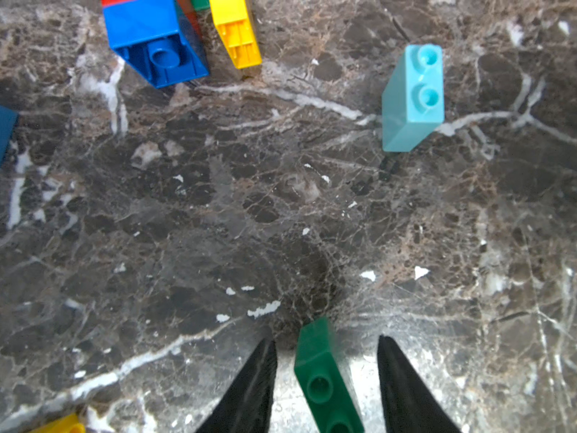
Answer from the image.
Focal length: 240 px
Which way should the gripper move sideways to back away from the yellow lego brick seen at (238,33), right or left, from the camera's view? Right.
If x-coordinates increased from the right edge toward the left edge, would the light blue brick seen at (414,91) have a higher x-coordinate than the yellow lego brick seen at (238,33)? No.
